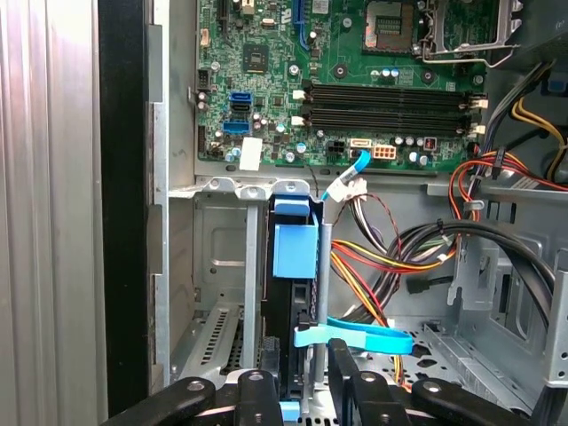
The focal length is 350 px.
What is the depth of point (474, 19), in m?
0.29
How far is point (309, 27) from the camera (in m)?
0.29
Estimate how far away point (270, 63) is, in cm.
29.4
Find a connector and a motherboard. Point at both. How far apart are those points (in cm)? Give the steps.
Connector: at (382, 151), depth ≈ 29.5 cm
Motherboard: at (328, 80), depth ≈ 29.6 cm
Gap across the image ≈ 7.5 cm
Depth gap = 29.6 - 29.5 = 0.1 cm
Straight-line distance = √(gap across the image² + depth gap²) = √(7.5² + 0.1²) = 7.5 cm
